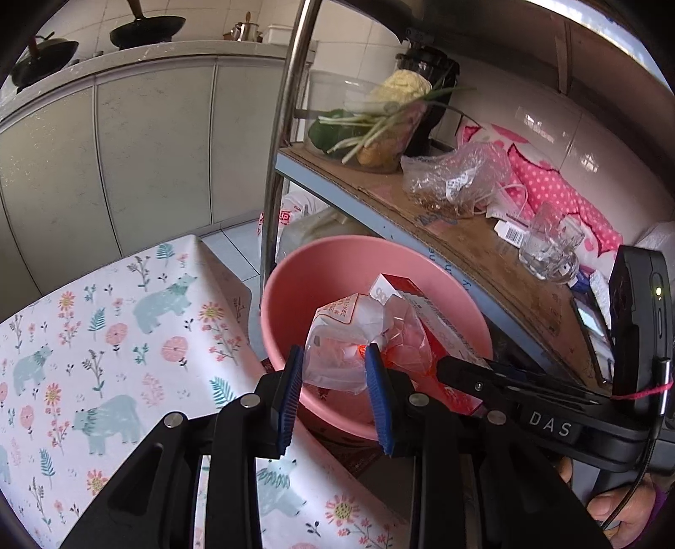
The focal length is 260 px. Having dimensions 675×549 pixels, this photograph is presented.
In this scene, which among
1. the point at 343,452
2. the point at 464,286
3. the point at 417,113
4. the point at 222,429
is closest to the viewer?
the point at 222,429

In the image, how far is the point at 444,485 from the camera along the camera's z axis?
4.3 cm

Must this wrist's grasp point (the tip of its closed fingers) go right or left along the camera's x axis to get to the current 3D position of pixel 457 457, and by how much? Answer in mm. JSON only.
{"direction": "right", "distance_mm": 31}

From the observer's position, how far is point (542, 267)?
271 millimetres

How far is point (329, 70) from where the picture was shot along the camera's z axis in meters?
0.697

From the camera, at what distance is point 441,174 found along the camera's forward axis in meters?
0.291

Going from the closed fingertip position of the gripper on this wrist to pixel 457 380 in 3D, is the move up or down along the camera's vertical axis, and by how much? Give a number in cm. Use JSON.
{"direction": "down", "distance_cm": 2.4}

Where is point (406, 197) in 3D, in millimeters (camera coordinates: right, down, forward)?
(103, -130, 354)

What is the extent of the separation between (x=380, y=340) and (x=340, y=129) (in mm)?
361

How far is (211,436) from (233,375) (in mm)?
97

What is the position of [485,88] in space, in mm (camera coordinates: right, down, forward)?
(362, -479, 412)

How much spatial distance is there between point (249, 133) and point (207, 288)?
0.837 metres

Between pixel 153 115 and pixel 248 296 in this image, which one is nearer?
pixel 248 296

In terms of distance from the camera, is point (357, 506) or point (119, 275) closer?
point (357, 506)

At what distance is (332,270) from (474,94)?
1.922 feet

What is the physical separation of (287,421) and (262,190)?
42.59 inches

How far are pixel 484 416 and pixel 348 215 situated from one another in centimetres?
35.3

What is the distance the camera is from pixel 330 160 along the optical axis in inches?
15.61

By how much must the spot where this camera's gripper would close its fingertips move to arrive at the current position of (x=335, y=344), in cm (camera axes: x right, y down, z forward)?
(0.0, -0.6, 0.0)

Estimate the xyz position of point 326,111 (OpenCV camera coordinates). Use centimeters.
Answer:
(-1.5, -28.7, 35.7)

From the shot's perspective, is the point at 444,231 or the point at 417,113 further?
the point at 417,113

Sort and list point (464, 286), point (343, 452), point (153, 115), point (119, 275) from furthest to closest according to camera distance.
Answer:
point (153, 115) > point (343, 452) > point (464, 286) > point (119, 275)

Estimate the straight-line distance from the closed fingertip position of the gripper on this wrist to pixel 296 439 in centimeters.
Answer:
6.2

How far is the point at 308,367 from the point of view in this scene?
130mm

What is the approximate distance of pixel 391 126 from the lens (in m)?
0.349

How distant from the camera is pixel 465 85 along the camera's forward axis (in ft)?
1.453

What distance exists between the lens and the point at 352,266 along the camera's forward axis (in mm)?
315
